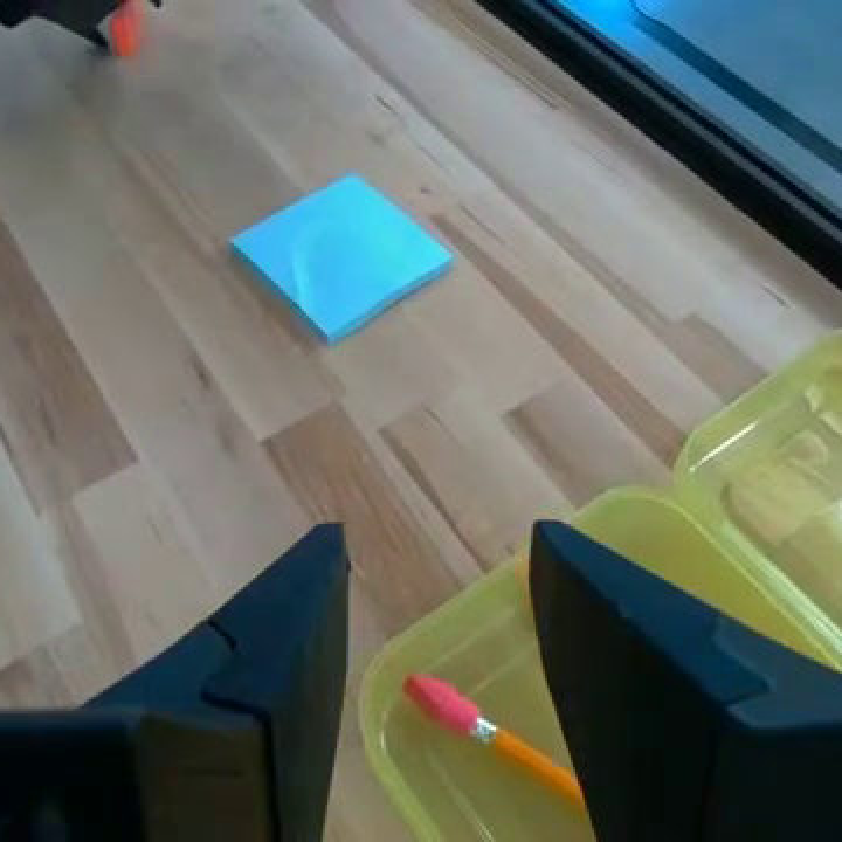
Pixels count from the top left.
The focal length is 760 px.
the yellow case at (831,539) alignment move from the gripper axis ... Right by 16.5 centimeters, then down by 9.1 centimeters.
